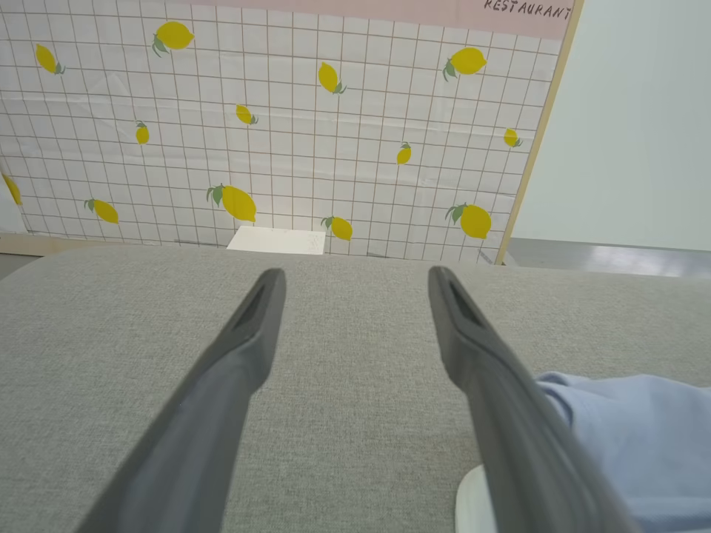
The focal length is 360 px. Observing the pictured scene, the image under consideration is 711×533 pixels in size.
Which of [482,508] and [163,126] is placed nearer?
[482,508]

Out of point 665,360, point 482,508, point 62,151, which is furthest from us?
point 62,151

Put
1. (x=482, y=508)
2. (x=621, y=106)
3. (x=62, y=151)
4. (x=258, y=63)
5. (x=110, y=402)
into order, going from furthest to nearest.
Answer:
1. (x=621, y=106)
2. (x=62, y=151)
3. (x=258, y=63)
4. (x=110, y=402)
5. (x=482, y=508)

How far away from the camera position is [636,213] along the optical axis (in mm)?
1093

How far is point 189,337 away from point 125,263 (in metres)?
0.154

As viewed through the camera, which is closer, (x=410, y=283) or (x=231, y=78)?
(x=410, y=283)

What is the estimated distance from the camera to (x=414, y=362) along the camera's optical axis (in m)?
0.265

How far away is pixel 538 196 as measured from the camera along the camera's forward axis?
41.66 inches

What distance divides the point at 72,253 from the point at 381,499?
415 millimetres

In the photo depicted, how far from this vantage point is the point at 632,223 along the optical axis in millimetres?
1111

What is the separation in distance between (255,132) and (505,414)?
2.684 feet

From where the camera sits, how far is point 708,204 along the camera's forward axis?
3.552 feet

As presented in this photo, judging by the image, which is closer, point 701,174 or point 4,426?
point 4,426

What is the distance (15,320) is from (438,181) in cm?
77.7

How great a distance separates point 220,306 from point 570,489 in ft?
0.953

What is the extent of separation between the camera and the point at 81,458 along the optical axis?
7.35 inches

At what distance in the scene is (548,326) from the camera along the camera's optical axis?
316 millimetres

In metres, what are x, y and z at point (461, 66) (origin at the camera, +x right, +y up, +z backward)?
(0.214, 0.407, -0.718)

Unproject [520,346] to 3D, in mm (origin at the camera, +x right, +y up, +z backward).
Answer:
(129, -63, -289)

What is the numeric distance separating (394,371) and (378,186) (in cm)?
64.9

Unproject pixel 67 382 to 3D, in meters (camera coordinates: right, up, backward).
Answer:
(-0.190, -0.077, -0.228)

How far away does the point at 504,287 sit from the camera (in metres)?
0.373

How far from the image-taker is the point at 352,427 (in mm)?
217
